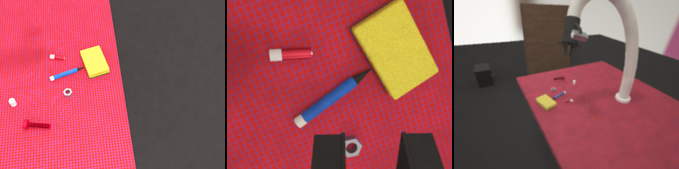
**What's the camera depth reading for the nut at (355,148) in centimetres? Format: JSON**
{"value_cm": 43.0}

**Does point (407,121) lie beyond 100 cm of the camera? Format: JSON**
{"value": false}

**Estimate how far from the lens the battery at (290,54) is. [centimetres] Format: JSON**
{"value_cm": 37.3}

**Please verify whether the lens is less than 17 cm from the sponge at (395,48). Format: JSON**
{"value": false}

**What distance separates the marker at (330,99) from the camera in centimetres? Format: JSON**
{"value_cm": 39.6}

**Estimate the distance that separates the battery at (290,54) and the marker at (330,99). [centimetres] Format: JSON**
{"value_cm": 7.6}

